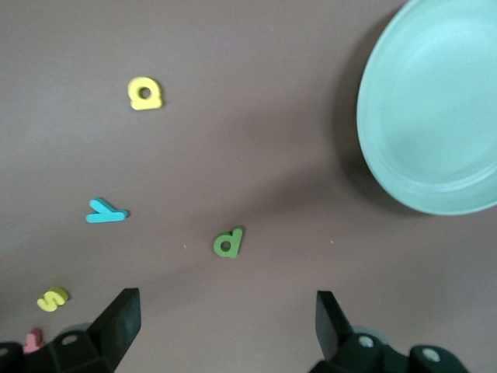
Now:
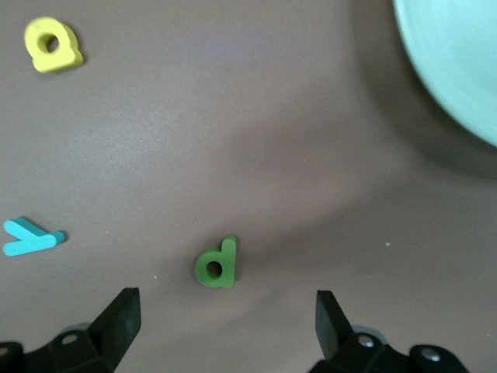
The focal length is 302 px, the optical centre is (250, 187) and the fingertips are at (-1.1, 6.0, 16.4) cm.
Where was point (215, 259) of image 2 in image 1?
[228, 239]
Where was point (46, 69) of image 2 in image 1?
[140, 109]
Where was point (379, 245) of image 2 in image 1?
[326, 242]
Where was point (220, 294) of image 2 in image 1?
[227, 261]
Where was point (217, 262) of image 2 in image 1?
[228, 242]
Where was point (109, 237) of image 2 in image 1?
[159, 218]
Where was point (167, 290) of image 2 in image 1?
[192, 256]
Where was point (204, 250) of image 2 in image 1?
[221, 233]
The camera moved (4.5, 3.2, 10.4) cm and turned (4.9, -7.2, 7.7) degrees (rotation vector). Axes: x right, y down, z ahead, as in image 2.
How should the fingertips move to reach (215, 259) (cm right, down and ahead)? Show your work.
Match in image 1: (228, 239)
Lens distortion: small
Without the rotation = (228, 239) rotated by (-4.9, 7.2, -7.7) degrees = (275, 266)
Parallax in x = 275 − 215 = 60 px
Pixels from centre = 275 − 250 = 25 px
Depth = (focal length × move right − pixels from centre × move ahead) / parallax = (302 × 4.5 − 25 × 10.4) / 60 = (1359 − 260) / 60 = 1099 / 60 = 18.3 cm
Right of the camera = (x − centre x) × depth / focal length = (215 − 250) × 18.3 / 302 = -2.1 cm
Down from the camera = (y − centre y) × depth / focal length = (259 − 187) × 18.3 / 302 = 4.4 cm
From the fingertips = (right, down, depth) − fingertips = (-2.1, 4.4, 18.3) − (-1.1, 6.0, 16.4) = (-1.0, -1.6, 1.9) cm
Between the fingers? no
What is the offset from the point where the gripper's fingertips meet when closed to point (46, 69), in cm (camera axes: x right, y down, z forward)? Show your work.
Match in image 1: (140, 109)
Lens distortion: small
Without the rotation = (140, 109) rotated by (-4.9, 7.2, -7.7) degrees = (175, 150)
Parallax in x = 175 − 46 = 129 px
Pixels from centre = 175 − 250 = -75 px
Depth = (focal length × move right − pixels from centre × move ahead) / parallax = (302 × 4.5 − (-75) × 10.4) / 129 = (1359 − (-780)) / 129 = 2139 / 129 = 16.6 cm
Right of the camera ≈ -11.4 cm
Down from the camera ≈ -6.6 cm
From the fingertips = (right, down, depth) − fingertips = (-11.4, -6.6, 16.6) − (-1.1, 6.0, 16.4) = (-10.3, -12.6, 0.2) cm
Between the fingers? no
